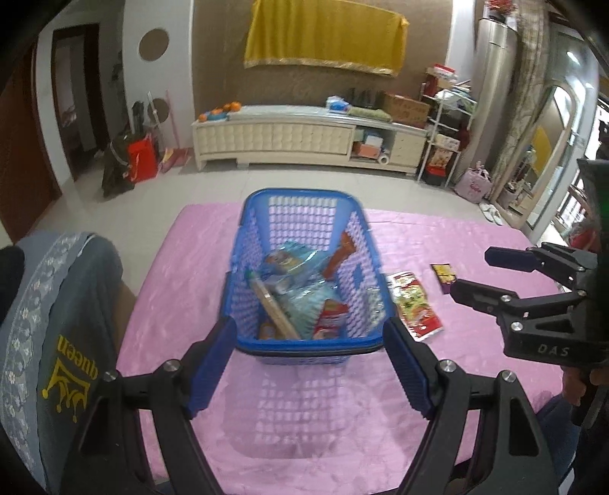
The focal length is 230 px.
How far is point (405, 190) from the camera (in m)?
1.507
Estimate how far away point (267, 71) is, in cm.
130.9
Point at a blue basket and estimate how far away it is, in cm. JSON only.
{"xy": [311, 217], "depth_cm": 39.3}
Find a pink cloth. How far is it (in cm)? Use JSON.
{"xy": [328, 428], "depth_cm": 23.5}
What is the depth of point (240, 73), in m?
1.295
